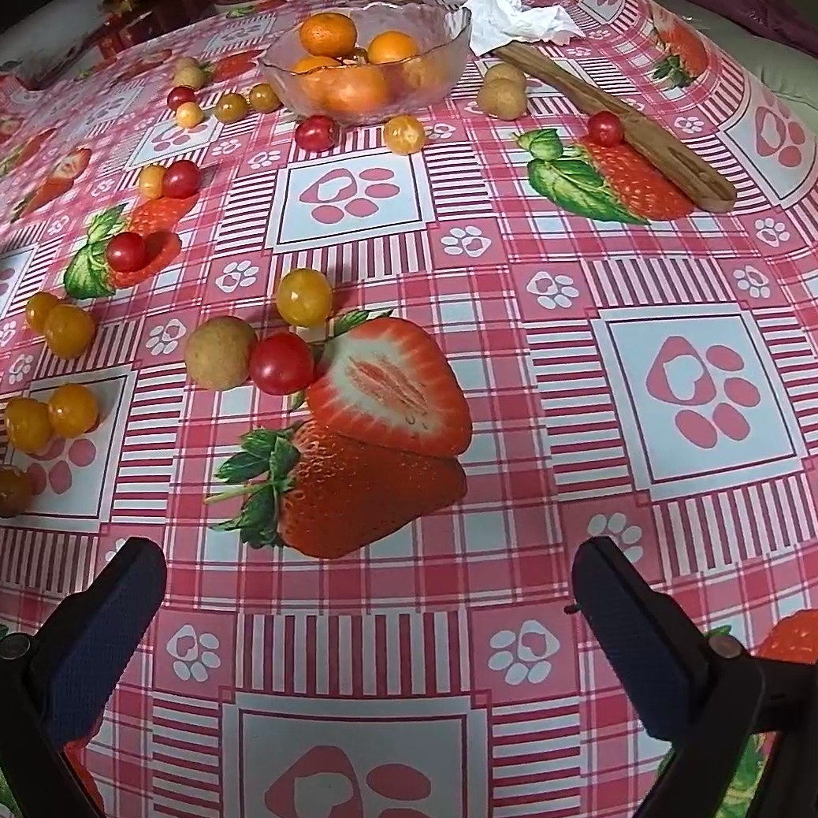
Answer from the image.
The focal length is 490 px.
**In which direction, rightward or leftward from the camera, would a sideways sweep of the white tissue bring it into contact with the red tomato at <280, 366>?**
Leftward.

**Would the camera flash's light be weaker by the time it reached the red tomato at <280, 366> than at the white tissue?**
No.

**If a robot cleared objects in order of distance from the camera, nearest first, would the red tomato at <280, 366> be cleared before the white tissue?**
Yes.

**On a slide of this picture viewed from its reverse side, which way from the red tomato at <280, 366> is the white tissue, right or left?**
Left.

